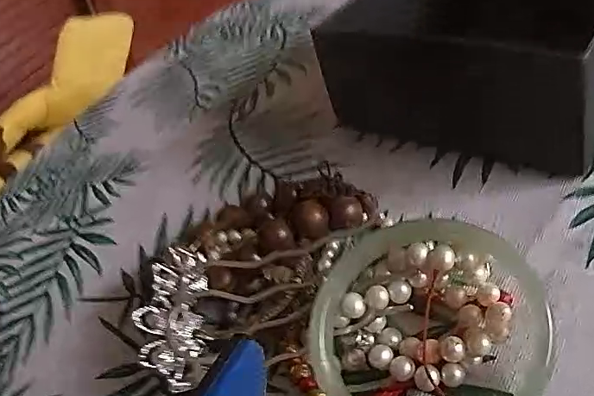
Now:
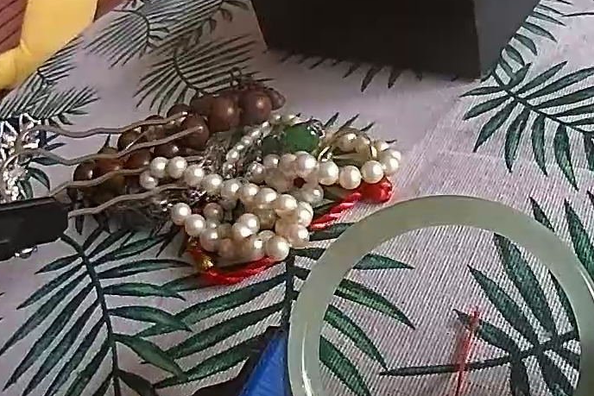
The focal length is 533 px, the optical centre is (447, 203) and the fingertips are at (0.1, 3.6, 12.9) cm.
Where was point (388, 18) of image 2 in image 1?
[484, 110]
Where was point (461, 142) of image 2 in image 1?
[572, 256]
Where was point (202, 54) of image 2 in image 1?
[261, 123]
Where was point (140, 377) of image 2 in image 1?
out of view
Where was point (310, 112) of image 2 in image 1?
[399, 209]
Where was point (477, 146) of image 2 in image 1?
[589, 260]
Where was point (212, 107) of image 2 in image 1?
[294, 208]
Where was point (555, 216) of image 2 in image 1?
out of view
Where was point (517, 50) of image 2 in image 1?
out of view
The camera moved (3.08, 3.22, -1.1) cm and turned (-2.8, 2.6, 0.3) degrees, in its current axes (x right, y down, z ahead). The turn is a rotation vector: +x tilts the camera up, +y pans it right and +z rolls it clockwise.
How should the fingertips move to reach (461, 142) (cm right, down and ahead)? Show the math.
Same point in image 1: (572, 256)
Lens distortion: small
Without the rotation = (572, 256) rotated by (2.8, -2.6, -0.3) degrees = (547, 229)
Parallax in y = 229 - 142 = 87 px
Pixels from centre = 229 - 203 = 26 px
Depth = (focal length * move down - pixels from centre * move ahead) / parallax = (533 * 3.22 - 26 * (-1.1)) / 87 = (1716.26 - (-28.6)) / 87 = 1744.86 / 87 = 20.1 cm
Right of the camera = (x - centre x) * depth / focal length = (461 - 447) * 20.1 / 533 = 0.5 cm
Down from the camera = (y - centre y) * depth / focal length = (142 - 203) * 20.1 / 533 = -2.3 cm
From the fingertips = (right, down, depth) - fingertips = (0.5, -2.3, 20.1) - (0.1, 3.6, 12.9) = (0.4, -5.9, 7.2) cm
Would the fingertips close on that exact spot? no
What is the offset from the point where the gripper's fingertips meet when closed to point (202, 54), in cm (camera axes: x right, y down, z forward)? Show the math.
Same point in image 1: (261, 123)
Lens distortion: too large to triangulate
Depth ≈ 28.9 cm
Right of the camera ≈ -14.8 cm
Down from the camera ≈ -9.0 cm
From the fingertips = (right, down, depth) - fingertips = (-14.8, -9.0, 28.9) - (0.1, 3.6, 12.9) = (-14.9, -12.6, 16.0) cm
Would the fingertips close on that exact spot? no
